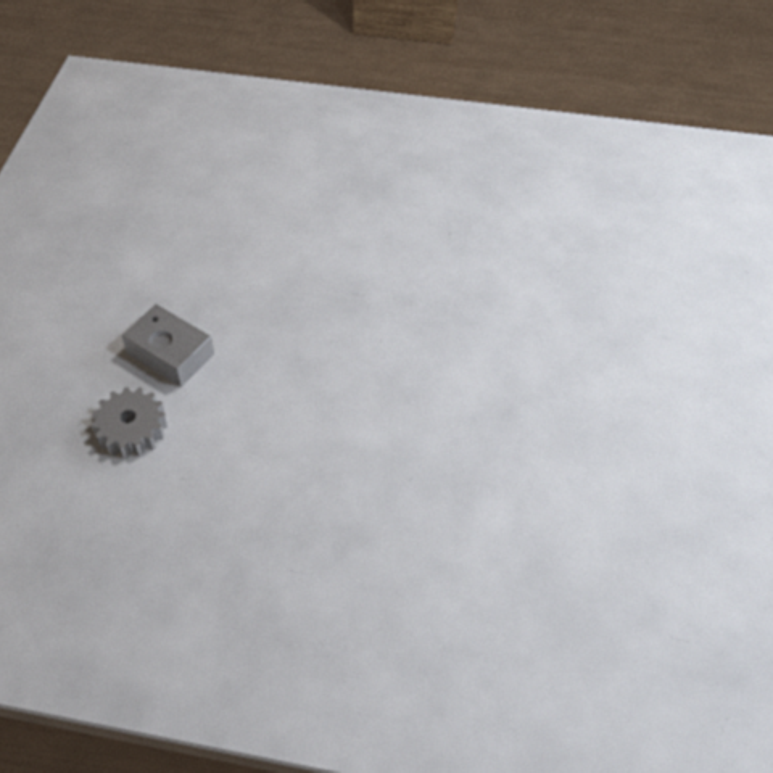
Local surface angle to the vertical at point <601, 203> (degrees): 90 degrees
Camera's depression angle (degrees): 54 degrees
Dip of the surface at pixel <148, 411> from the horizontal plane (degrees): 1 degree
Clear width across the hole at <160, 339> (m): 0.020 meters
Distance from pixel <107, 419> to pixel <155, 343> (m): 0.083 meters
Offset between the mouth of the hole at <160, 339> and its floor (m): 0.005 meters
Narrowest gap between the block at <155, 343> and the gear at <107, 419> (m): 0.026 meters
